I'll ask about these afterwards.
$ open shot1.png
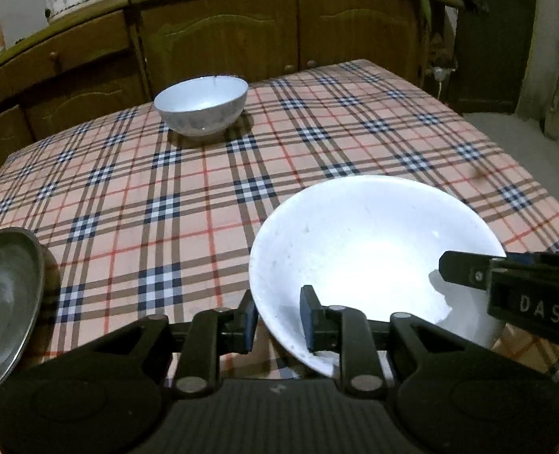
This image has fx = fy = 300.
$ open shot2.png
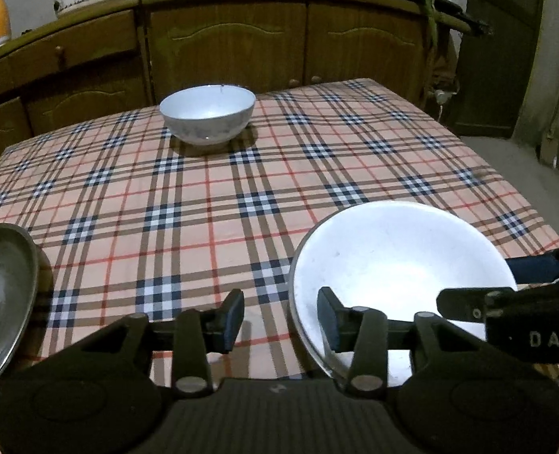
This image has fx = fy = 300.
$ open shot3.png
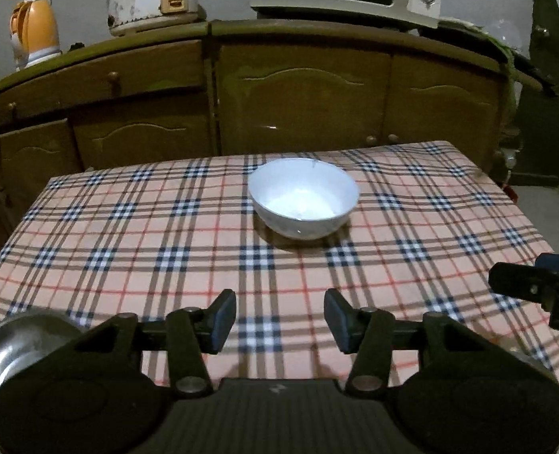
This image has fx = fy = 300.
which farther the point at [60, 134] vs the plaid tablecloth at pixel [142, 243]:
The point at [60, 134].
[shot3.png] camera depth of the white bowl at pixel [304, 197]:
38.2 cm.
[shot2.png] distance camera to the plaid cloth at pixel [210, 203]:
30.1 cm.
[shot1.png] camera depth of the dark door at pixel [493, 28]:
106.1 cm.
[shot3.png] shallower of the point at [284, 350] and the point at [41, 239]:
The point at [284, 350].
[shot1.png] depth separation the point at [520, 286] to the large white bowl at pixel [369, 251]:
11.7 cm.
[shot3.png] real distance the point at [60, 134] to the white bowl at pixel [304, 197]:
64.0 cm.
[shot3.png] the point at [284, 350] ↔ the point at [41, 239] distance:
38.1 cm.
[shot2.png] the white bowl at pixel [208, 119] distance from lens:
31.3 cm.
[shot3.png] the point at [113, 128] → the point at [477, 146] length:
92.3 cm.
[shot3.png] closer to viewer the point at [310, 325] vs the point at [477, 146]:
The point at [310, 325].
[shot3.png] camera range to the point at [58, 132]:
56.5 cm.
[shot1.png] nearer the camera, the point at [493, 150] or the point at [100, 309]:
The point at [100, 309].
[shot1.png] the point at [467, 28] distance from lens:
105.6 cm.
